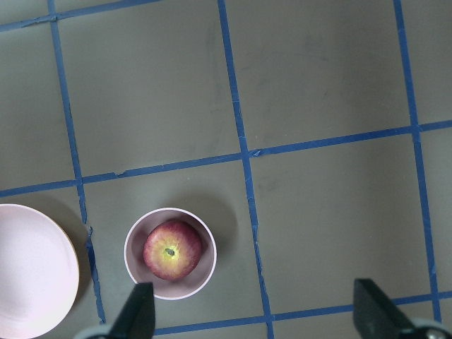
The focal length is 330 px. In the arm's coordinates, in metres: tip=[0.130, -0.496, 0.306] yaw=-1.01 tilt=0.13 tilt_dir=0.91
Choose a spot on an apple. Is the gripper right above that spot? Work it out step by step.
Apple: pixel (173, 245)
Spot straight below the gripper: (248, 214)
Error right in the picture ≈ -0.094 m
Error up in the picture ≈ -0.029 m
Picture right, in the arm's axes = (cos(yaw), sin(yaw)) = (cos(-1.01), sin(-1.01)) = (0.532, -0.847)
Picture up, in the arm's axes = (-sin(yaw), cos(yaw)) = (0.847, 0.532)
Move = error right · picture right + error up · picture up = -0.094 · (0.532, -0.847) + (-0.029) · (0.847, 0.532) = (-0.075, 0.064) m
Goal = tip + move = (0.130, -0.496) + (-0.075, 0.064) = (0.055, -0.432) m
Distance to move = √((-0.075)² + 0.064²) = 0.099 m
Lined up (within 0.02 m)? 0.099 ≥ 0.02, so no
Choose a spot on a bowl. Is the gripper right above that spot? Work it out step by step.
Bowl: pixel (167, 289)
Spot straight below the gripper: (248, 214)
Error right in the picture ≈ -0.110 m
Error up in the picture ≈ -0.094 m
Picture right, in the arm's axes = (cos(yaw), sin(yaw)) = (cos(-1.01), sin(-1.01)) = (0.532, -0.847)
Picture up, in the arm's axes = (-sin(yaw), cos(yaw)) = (0.847, 0.532)
Move = error right · picture right + error up · picture up = -0.110 · (0.532, -0.847) + (-0.094) · (0.847, 0.532) = (-0.138, 0.043) m
Goal = tip + move = (0.130, -0.496) + (-0.138, 0.043) = (-0.008, -0.453) m
Distance to move = √((-0.138)² + 0.043²) = 0.145 m
Lined up (within 0.02 m)? 0.145 ≥ 0.02, so no
